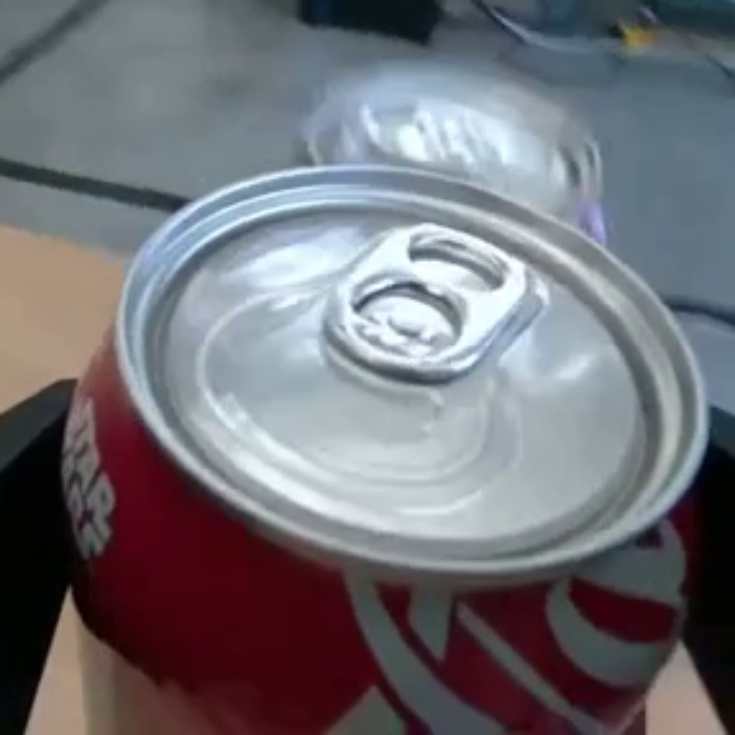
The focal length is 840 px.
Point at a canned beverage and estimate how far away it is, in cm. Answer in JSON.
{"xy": [385, 428], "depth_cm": 7.7}
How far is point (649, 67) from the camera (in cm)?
255.7
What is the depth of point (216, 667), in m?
0.07
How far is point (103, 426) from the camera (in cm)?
8.3
